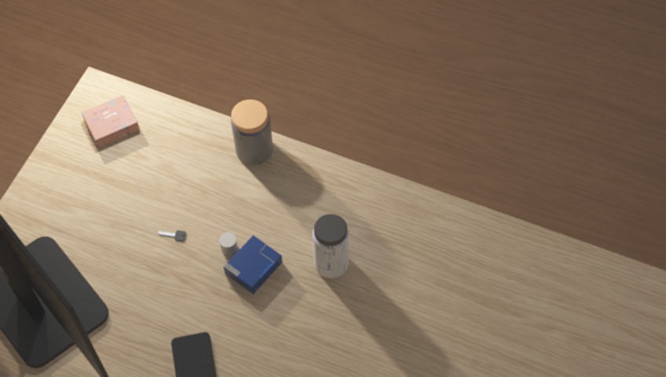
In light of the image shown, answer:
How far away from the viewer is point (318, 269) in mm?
2000

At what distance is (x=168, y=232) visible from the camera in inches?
81.10

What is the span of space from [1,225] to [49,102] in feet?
5.23

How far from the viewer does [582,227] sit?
2918 millimetres

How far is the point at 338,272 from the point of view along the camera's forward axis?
78.45 inches

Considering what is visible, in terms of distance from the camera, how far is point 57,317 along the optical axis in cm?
182.0

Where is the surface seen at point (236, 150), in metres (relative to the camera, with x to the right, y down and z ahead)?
(-0.184, -0.073, 2.115)

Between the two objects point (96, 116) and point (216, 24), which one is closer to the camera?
point (96, 116)

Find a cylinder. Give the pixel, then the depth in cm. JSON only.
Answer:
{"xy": [228, 243], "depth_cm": 201.5}

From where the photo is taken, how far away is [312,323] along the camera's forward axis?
196.7cm

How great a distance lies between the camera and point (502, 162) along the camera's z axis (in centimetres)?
302.2

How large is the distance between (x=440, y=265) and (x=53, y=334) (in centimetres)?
70.4

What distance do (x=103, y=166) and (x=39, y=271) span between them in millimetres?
592

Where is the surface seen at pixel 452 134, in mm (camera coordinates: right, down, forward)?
(332, -149, 3070)

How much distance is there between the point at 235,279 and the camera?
200.0 cm

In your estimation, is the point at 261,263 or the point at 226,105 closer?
the point at 261,263

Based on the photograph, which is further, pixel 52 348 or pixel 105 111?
pixel 105 111

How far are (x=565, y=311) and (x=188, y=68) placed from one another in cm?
158.3

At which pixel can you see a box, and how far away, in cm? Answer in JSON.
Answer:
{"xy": [110, 121], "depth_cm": 215.8}
